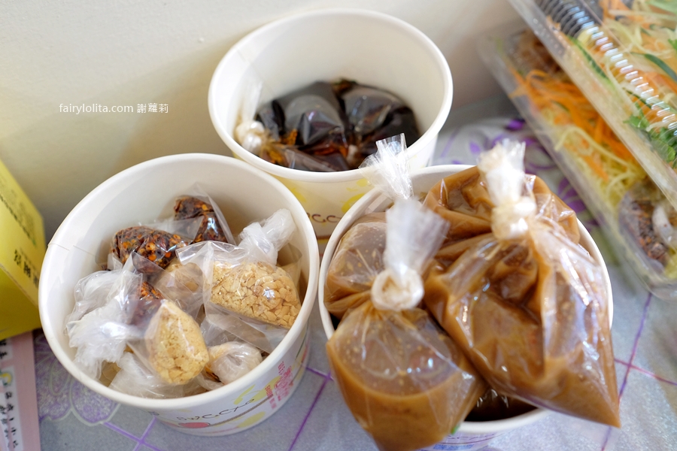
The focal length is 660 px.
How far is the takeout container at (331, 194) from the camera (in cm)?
42.4
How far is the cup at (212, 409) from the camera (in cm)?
36.5
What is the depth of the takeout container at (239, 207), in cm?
36.5
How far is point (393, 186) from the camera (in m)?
0.30
